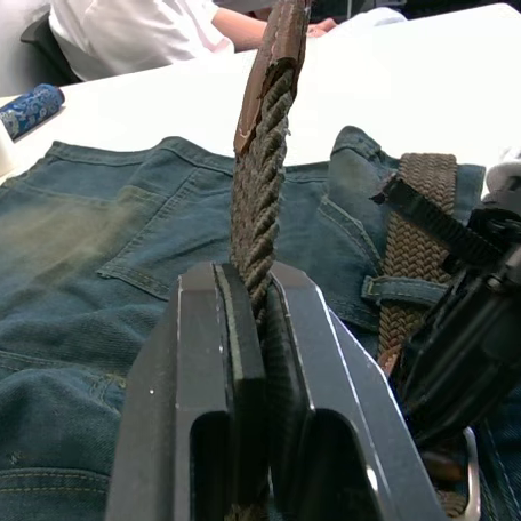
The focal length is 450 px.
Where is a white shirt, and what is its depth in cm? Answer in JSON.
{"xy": [107, 37], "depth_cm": 79.6}
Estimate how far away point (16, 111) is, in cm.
58.6
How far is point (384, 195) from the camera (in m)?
0.153
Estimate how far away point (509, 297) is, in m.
0.147
